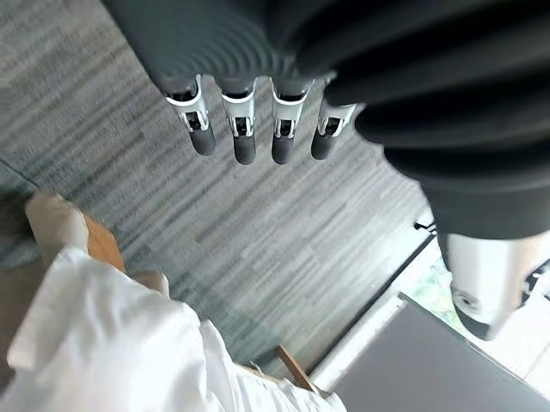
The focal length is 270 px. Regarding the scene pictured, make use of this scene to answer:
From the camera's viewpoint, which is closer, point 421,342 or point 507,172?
point 507,172

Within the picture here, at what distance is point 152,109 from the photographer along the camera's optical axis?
0.620m

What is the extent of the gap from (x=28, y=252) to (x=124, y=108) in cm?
40.2

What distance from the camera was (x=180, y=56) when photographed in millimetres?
85

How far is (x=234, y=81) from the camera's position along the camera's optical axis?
0.101 metres

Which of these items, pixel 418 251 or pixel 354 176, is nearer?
pixel 354 176

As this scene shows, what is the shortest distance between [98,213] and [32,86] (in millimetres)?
286

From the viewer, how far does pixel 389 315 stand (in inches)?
64.25

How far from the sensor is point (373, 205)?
4.128 ft

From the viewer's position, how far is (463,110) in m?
0.059

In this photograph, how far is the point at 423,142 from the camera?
70 mm

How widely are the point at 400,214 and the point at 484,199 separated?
1454mm

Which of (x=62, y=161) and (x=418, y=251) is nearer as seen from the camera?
(x=62, y=161)

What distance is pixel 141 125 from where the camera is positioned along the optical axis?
623 mm

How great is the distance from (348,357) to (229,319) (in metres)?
0.877

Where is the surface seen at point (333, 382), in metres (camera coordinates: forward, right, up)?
(1.533, 0.295, -0.915)

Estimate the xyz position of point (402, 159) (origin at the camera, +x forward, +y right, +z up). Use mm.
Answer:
(97, 44, 22)
